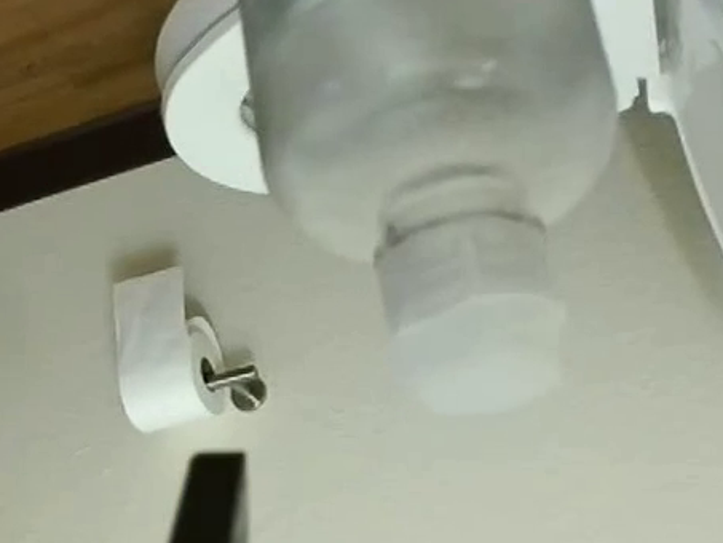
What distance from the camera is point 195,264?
1.584 metres

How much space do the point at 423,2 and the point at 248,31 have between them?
0.123 feet

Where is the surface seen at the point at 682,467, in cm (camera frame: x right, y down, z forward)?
(35.6, 21.8, 129.0)

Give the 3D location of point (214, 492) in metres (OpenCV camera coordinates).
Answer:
(-0.018, 0.027, 0.140)

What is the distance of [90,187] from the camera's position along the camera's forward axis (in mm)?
1681

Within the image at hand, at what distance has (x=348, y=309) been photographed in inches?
58.59

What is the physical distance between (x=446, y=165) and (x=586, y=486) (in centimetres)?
119.0

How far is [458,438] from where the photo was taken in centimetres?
138.3

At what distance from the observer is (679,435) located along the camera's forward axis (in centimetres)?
130.4

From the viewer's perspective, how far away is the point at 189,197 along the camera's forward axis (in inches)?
64.05

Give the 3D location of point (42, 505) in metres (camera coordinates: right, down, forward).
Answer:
(-0.419, 0.308, 1.516)

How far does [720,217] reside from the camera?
1055 mm

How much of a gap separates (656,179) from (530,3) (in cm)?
128.4

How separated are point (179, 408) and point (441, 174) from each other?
4.299 ft

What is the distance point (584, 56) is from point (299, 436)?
4.214 feet

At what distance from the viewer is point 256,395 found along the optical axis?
147.8 cm

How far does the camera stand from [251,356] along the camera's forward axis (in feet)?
4.941

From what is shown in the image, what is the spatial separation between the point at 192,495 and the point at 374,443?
4.241 ft
